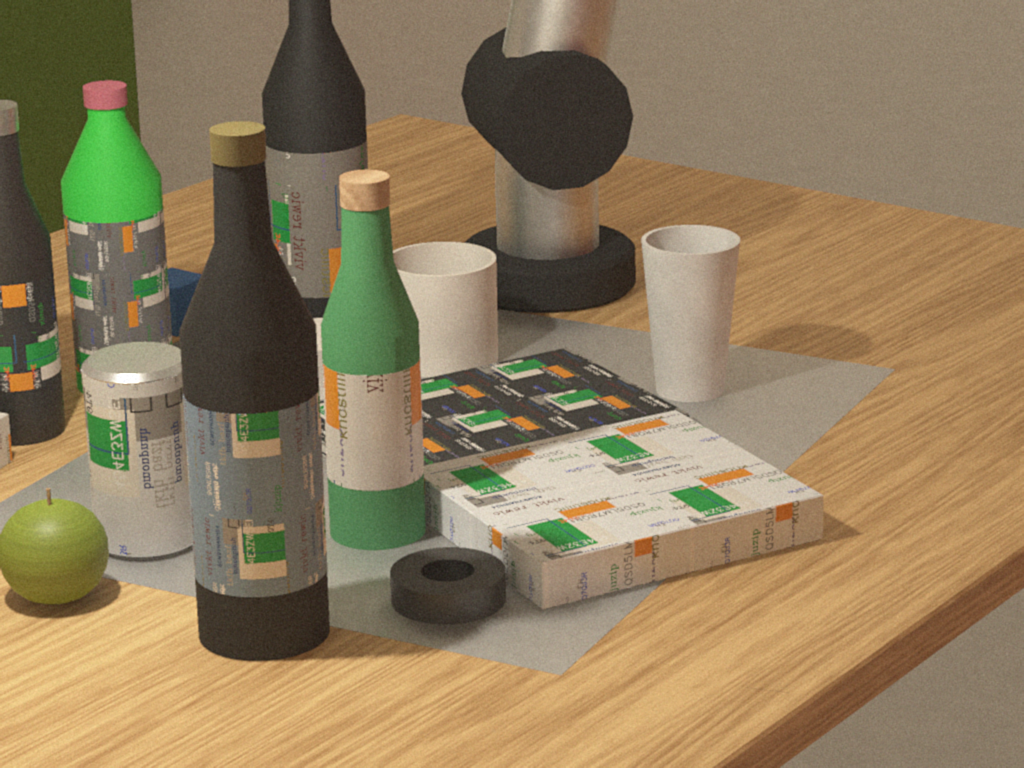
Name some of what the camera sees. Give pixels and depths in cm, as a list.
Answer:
- bottle (253, 427): 151.4 cm

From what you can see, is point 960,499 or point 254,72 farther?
point 254,72

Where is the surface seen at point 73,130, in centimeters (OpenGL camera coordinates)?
(-60.8, 35.2, -383.1)

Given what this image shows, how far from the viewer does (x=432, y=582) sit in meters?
1.615

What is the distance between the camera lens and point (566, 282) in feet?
6.923

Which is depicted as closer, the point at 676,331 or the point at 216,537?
the point at 216,537

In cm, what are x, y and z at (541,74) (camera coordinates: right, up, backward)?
(2.2, 23.1, -206.1)

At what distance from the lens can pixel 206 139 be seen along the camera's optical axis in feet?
16.599

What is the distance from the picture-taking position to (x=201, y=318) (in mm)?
1509

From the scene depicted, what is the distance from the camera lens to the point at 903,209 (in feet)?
7.744

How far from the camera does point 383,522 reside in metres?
1.700

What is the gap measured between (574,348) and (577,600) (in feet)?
1.449

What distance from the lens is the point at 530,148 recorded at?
2.078 metres

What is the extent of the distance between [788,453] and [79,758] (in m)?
0.584

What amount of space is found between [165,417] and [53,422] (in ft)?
0.807

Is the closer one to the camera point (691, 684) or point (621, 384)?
point (691, 684)

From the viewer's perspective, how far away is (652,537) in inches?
64.73

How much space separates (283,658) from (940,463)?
49.7 centimetres
